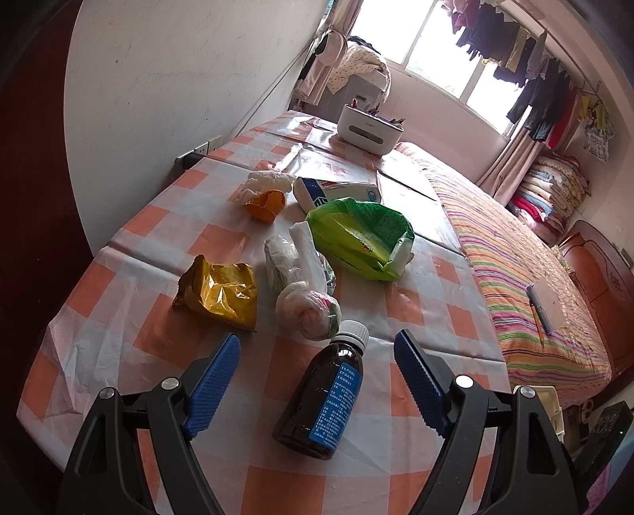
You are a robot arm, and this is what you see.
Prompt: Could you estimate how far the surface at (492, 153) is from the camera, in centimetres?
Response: roughly 205.3 cm

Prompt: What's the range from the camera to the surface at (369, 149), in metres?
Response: roughly 0.686 m

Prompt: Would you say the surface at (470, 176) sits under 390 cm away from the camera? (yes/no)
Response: yes

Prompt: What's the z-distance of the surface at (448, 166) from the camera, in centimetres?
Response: roughly 121.6 cm

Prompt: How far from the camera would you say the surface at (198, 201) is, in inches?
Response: roughly 11.2 in

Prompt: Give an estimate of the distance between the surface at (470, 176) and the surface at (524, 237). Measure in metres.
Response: roughly 1.753 m

